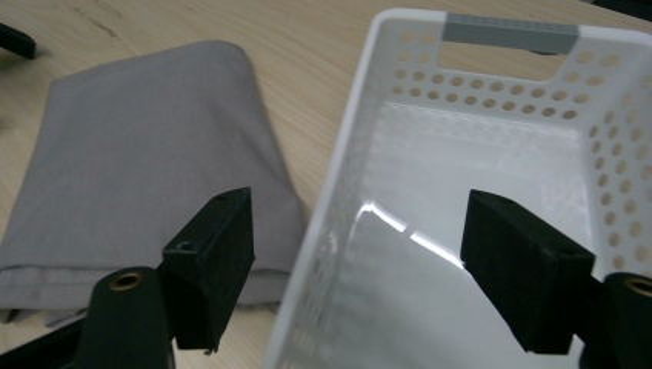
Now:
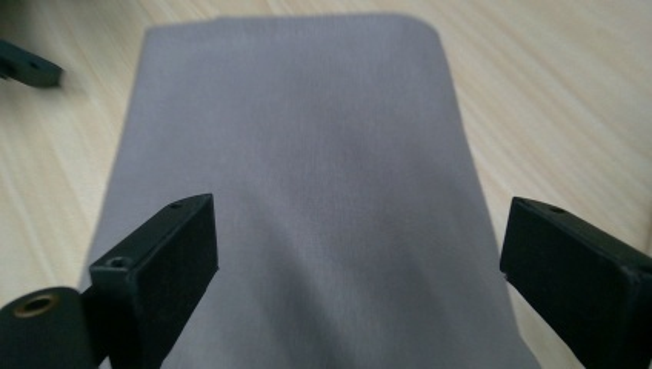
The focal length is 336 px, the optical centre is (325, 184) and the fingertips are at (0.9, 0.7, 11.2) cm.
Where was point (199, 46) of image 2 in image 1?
[84, 83]
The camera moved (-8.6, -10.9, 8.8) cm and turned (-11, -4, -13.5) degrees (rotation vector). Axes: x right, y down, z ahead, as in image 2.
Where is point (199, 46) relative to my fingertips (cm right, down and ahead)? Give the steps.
Same point in image 1: (84, 83)
Lens distortion: small
Without the rotation = (84, 83) rotated by (11, 4, 13.5) degrees = (136, -41)
Disparity in y = -41 − 46 = -87 px
Pixels from centre = -41 − 184 = -225 px
Depth = (focal length × move down − pixels from centre × move ahead) ÷ disparity = (336 × (-10.9) − (-225) × 8.8) ÷ (-87) = (-3662.4 − (-1980)) ÷ (-87) = -1682.4 ÷ (-87) = 19.3 cm
Right of the camera = (x − centre x) × depth ÷ focal length = (199 − 325) × 19.3 ÷ 336 = -7.2 cm
Down from the camera = (y − centre y) × depth ÷ focal length = (46 − 184) × 19.3 ÷ 336 = -7.9 cm
Offset = (right, down, depth) − fingertips = (-7.2, -7.9, 19.3) − (0.9, 0.7, 11.2) = (-8.1, -8.6, 8.1) cm
Would the fingertips close on that exact spot? no
